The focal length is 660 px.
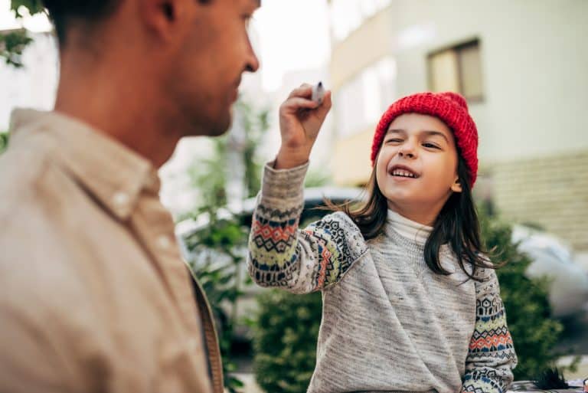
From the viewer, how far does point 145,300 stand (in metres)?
1.01

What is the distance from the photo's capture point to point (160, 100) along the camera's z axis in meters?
1.17

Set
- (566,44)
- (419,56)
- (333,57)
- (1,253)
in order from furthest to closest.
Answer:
(333,57) → (419,56) → (566,44) → (1,253)

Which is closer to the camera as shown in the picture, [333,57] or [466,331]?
[466,331]

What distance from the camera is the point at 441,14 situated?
15672 mm

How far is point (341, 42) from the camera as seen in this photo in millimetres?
21047

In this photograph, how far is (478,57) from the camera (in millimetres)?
15086

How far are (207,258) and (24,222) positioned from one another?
3.03m

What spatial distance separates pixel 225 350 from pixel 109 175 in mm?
2794

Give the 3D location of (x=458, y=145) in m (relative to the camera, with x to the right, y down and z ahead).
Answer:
(0.61, -0.19, 2.45)

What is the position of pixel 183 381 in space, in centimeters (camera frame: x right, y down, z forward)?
(-18, 30, 106)

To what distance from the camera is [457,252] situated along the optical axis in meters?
2.37

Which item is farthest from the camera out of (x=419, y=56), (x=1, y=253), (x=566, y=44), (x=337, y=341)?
(x=419, y=56)

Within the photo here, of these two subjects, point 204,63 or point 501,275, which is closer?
point 204,63

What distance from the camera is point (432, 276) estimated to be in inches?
89.3

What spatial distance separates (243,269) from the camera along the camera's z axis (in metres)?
4.48

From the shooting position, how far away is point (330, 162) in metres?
27.1

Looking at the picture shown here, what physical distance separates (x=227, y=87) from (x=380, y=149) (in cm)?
128

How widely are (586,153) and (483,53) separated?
3.14m

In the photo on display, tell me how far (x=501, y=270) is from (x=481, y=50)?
1174 centimetres

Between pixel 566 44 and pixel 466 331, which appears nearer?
pixel 466 331

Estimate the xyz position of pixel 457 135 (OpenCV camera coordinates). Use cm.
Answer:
(60, -23, 242)

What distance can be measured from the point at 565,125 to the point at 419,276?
12997 millimetres
